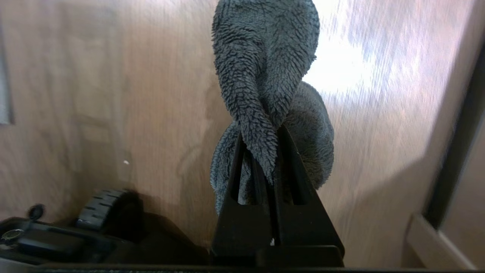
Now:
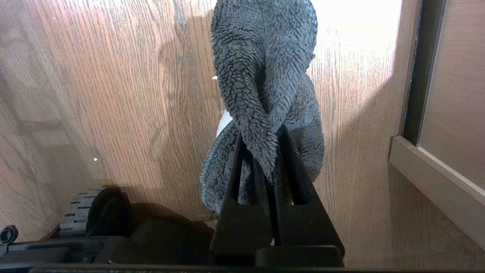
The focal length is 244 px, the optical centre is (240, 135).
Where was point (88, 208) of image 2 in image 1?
[107, 206]
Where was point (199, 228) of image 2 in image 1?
[200, 254]
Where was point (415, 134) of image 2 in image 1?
[437, 218]
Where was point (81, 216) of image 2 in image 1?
[99, 212]
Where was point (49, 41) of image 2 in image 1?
[123, 53]
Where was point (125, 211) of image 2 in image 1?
[137, 218]
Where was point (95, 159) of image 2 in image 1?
[126, 162]
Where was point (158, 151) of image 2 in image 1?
[185, 169]
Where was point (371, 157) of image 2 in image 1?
[387, 230]
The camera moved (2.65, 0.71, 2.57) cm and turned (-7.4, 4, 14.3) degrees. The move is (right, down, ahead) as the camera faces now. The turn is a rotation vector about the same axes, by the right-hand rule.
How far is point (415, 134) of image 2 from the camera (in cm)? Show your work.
Same point in image 1: (437, 218)
Lens distortion: too large to triangulate
Depth by eye ≈ 43.4 cm
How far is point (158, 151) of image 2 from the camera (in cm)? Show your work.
Same point in image 1: (185, 169)
Lens distortion: small
Without the rotation = (185, 169) rotated by (7.4, -4, -14.3) degrees = (174, 153)
Shift in x = 174 - 158 = 16 px
Pixels from centre = 174 - 240 = -66 px
Depth = (focal length · move right - pixels from centre · move ahead) / shift = (244 · 2.65 - (-66) · 2.57) / 16 = (646.6 - (-169.62)) / 16 = 816.22 / 16 = 51.0 cm
